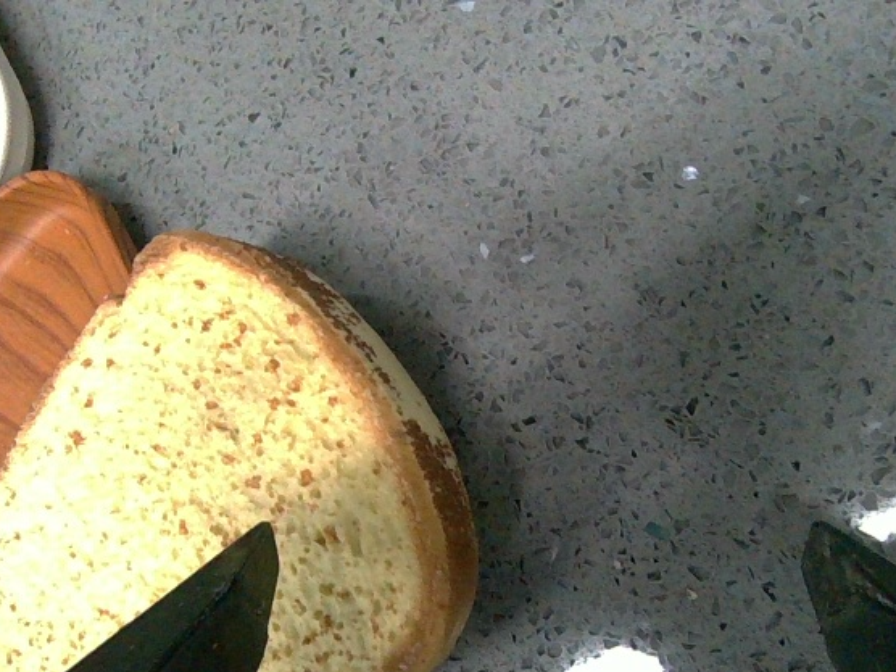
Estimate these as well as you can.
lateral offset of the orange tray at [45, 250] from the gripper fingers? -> Left by 13.7 centimeters
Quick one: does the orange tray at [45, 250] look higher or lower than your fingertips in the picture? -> Higher
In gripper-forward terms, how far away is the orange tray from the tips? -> 11.1 centimeters
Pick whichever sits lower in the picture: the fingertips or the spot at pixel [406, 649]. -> The spot at pixel [406, 649]
